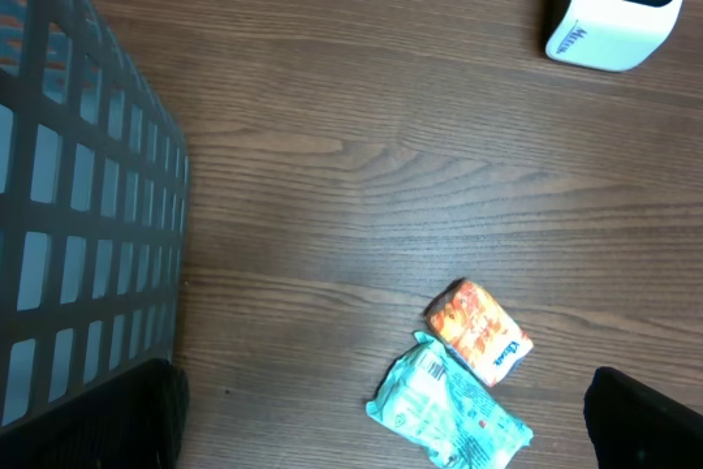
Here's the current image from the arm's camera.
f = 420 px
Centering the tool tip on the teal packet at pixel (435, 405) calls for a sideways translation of 42 mm to the right.
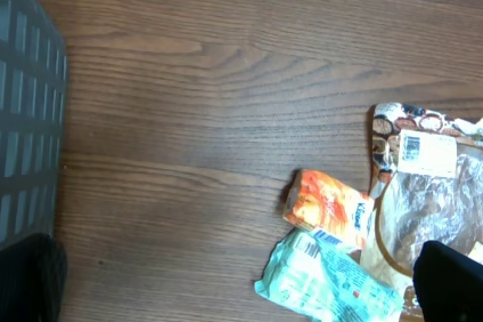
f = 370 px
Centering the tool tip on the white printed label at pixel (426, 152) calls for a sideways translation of 176 mm to the right.
